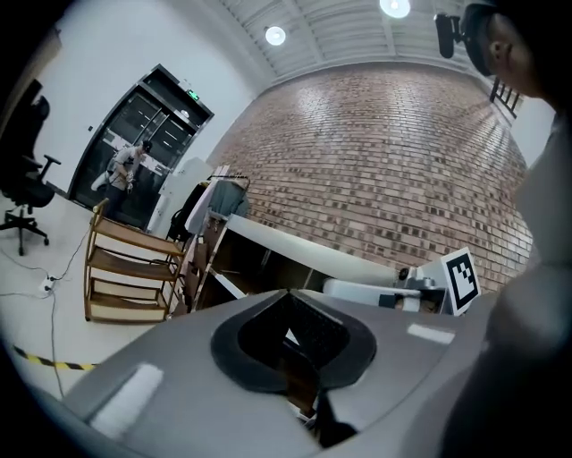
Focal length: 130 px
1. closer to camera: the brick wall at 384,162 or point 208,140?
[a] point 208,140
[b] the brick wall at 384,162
[b] the brick wall at 384,162
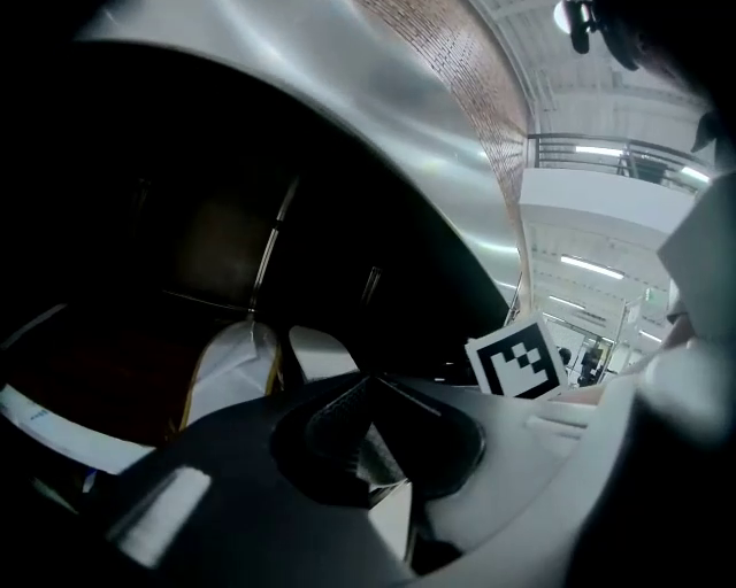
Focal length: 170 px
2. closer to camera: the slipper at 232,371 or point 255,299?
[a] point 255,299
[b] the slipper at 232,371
[b] the slipper at 232,371
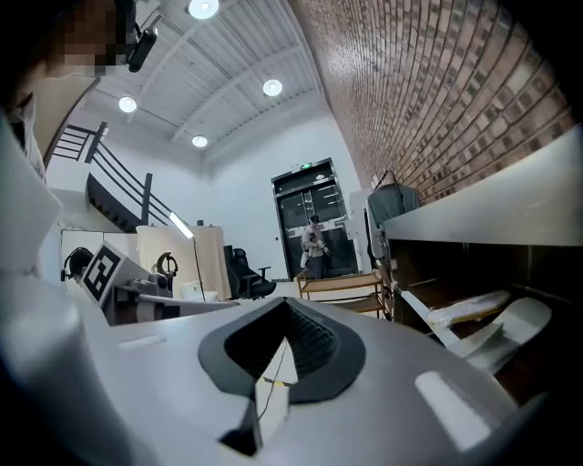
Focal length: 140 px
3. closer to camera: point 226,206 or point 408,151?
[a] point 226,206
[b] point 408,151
[b] point 408,151
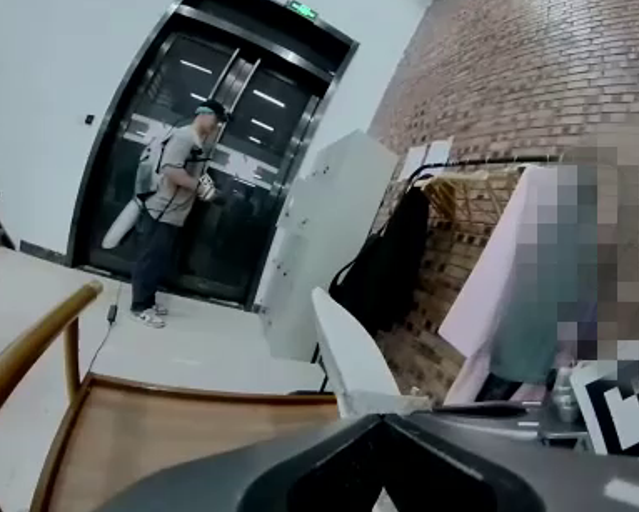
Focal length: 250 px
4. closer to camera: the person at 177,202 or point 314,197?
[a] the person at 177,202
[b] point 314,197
[a] the person at 177,202
